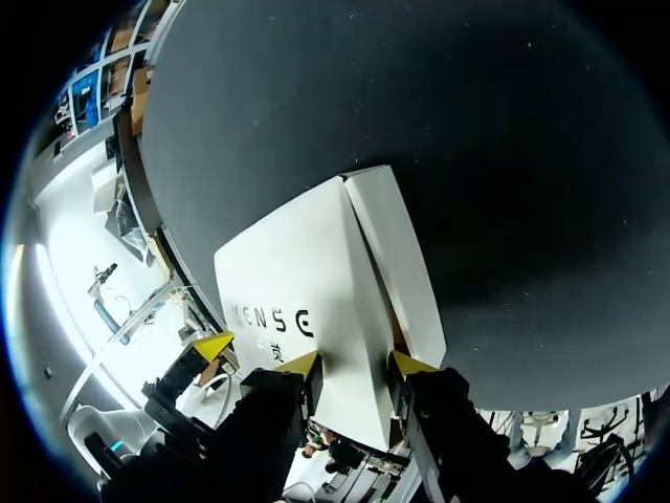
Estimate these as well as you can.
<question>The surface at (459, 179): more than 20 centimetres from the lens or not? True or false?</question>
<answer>false</answer>
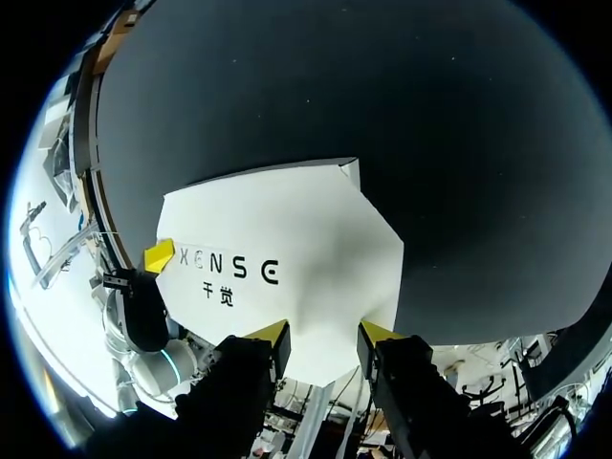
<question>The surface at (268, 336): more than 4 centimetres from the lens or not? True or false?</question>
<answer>true</answer>
